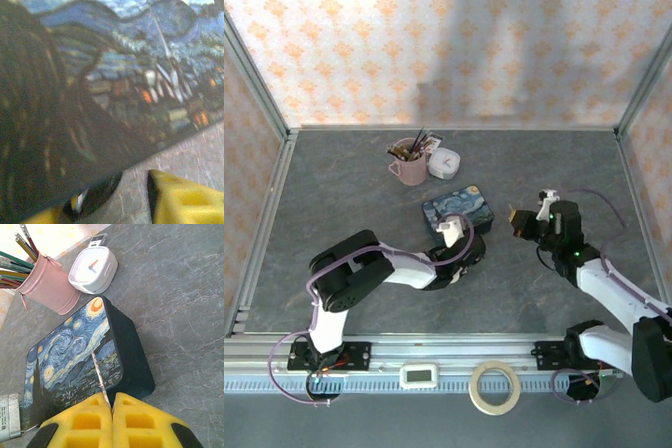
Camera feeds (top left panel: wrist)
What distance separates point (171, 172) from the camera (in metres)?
0.150

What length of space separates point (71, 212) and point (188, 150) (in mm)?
126

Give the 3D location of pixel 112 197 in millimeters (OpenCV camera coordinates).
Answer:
(0, 53, 114)

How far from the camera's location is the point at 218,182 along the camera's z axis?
0.601 feet

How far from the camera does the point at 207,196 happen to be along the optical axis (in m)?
0.066

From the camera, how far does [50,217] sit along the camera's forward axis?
0.189 ft

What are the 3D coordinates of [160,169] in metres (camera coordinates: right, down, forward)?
(0.037, 0.044, 0.144)

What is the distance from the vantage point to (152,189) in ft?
0.242

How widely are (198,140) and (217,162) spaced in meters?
0.035

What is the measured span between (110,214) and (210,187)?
0.114 metres

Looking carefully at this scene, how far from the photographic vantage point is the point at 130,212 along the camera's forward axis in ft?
0.388

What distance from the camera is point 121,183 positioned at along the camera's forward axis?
12.0 cm

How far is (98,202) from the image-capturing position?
10.4 centimetres

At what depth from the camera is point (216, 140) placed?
204 millimetres

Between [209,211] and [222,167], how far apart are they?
0.165m

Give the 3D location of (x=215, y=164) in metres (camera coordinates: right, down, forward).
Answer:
(0.104, 0.053, 0.189)
